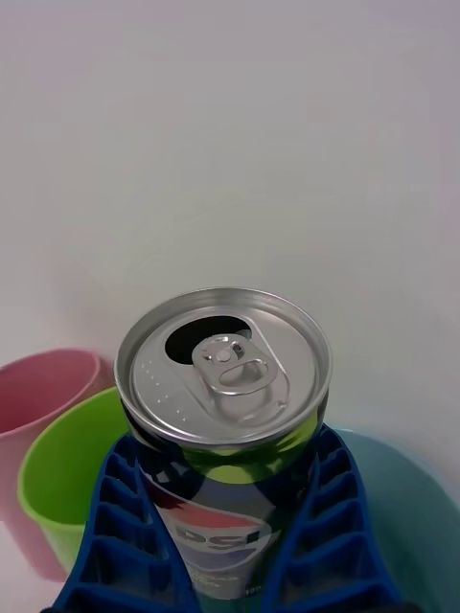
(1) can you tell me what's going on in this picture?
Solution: a blue gripper is holding an opened soda can in front of pink, green and blue-green containers against a pale background.
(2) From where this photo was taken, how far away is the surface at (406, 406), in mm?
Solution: 250mm
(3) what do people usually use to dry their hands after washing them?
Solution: a towel
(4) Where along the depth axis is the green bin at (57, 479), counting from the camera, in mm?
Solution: 327mm
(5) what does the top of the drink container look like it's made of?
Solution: it looks like it's made of shiny metal, probably aluminum.
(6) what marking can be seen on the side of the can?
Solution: a pepsi logo
